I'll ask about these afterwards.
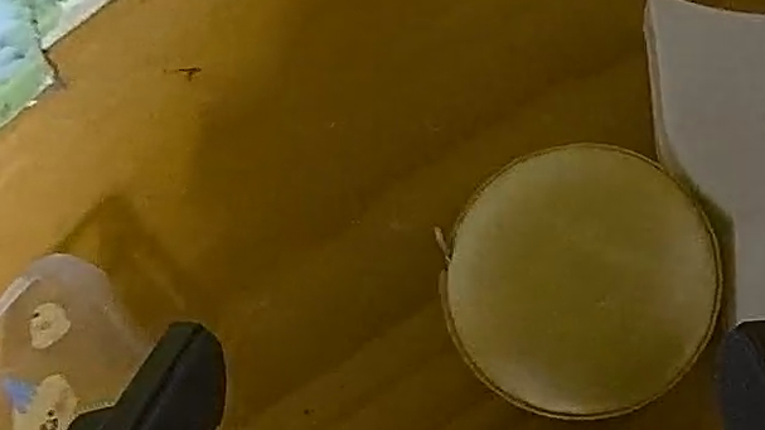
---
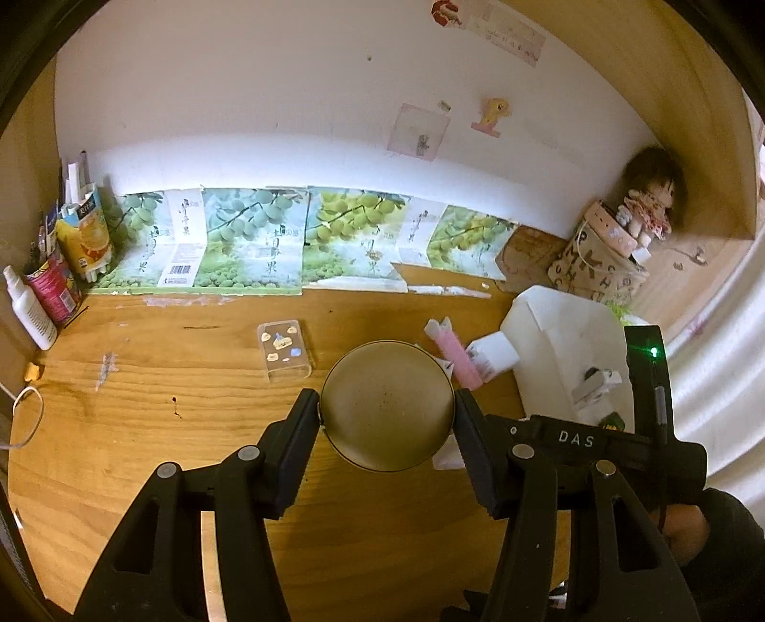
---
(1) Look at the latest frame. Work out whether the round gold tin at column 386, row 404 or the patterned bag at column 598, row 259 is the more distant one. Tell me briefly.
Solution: the patterned bag
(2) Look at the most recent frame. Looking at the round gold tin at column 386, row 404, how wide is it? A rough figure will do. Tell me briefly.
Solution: It's about 5 centimetres across.
